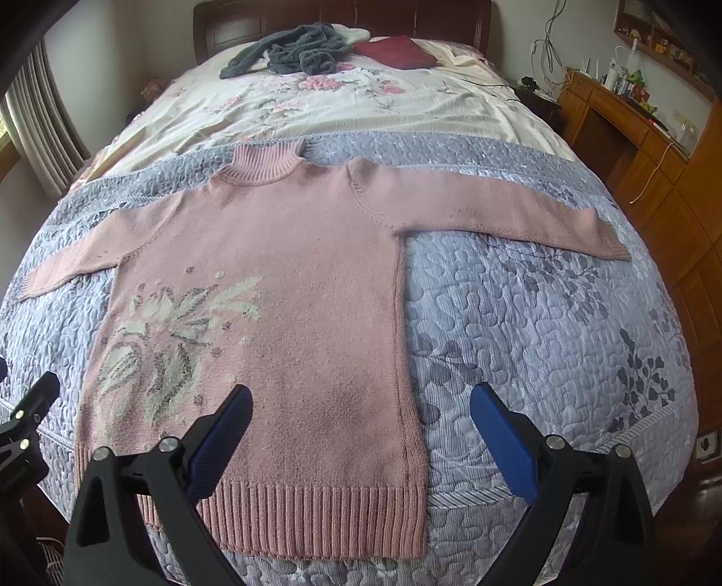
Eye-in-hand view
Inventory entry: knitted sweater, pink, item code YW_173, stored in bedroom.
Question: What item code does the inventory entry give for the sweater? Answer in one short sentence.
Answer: The sweater's item code is YW_173.

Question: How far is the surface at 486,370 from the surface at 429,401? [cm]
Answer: They're about 6.8 cm apart.

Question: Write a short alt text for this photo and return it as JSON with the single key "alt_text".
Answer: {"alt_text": "A pink knitted sweater with a leaf pattern laid flat on a bed, with black and blue gripper fingers in the foreground."}

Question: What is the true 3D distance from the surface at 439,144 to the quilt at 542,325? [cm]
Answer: I get 40.3 cm.

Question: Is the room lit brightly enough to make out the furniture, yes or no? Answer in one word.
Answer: Yes

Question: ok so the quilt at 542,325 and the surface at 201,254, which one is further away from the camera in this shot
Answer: That would be the surface at 201,254.

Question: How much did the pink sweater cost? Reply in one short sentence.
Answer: I can't tell the sweater's price from the photo.

